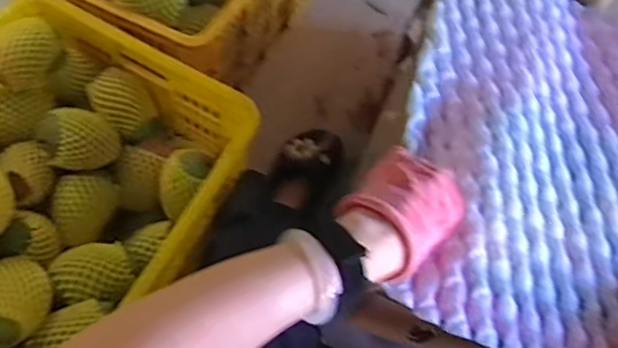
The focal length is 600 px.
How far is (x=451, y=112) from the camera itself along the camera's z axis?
1.967ft

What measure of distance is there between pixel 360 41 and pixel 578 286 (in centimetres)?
71.2

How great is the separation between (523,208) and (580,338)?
112 mm

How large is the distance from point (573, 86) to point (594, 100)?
0.02 metres

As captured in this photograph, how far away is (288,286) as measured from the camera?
390mm

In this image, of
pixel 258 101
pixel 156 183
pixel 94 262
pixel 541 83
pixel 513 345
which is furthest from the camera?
pixel 258 101

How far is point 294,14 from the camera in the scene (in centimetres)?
111.8

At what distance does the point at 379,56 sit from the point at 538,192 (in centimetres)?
63.9

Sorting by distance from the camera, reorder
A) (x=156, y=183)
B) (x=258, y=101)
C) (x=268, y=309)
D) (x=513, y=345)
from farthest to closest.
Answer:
(x=258, y=101) > (x=156, y=183) > (x=513, y=345) > (x=268, y=309)

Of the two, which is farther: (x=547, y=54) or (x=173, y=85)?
(x=173, y=85)

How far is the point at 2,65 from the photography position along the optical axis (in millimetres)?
740

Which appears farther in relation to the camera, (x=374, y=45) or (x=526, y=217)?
(x=374, y=45)

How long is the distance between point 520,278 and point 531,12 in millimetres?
313

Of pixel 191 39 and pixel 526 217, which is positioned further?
pixel 191 39

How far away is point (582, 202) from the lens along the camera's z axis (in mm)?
573

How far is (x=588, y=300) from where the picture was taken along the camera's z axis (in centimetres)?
54.1

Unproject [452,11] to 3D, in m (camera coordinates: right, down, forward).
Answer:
(0.155, -0.179, 0.660)

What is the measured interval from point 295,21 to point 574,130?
63.0 cm

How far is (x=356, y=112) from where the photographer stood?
114.5 centimetres

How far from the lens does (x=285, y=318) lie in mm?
388

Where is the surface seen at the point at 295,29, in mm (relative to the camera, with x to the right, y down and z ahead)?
(-27, -274, 1113)

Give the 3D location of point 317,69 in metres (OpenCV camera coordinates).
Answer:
(0.015, -0.199, 1.127)

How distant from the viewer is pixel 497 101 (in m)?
0.60
